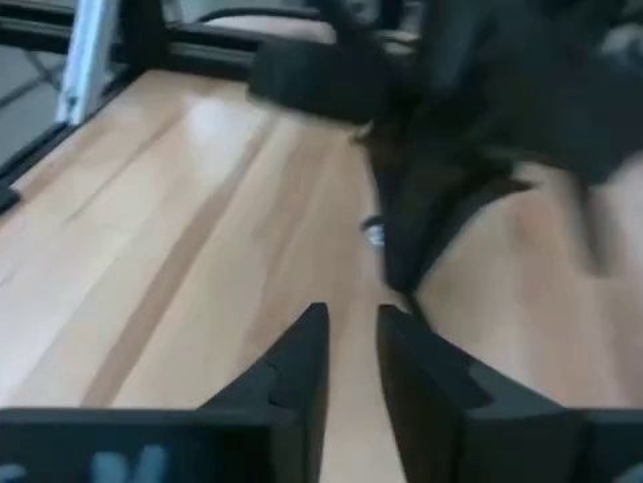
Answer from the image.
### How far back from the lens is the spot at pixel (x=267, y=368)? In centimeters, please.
7.0 centimeters

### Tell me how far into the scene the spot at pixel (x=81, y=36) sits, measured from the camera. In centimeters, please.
33.0 centimeters

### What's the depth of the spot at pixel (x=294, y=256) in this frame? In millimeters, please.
249 millimeters

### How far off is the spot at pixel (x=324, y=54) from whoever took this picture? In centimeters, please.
15.1 centimeters

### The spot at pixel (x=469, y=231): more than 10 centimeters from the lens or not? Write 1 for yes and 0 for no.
1

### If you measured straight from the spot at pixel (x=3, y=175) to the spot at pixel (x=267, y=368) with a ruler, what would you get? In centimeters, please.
29.9 centimeters

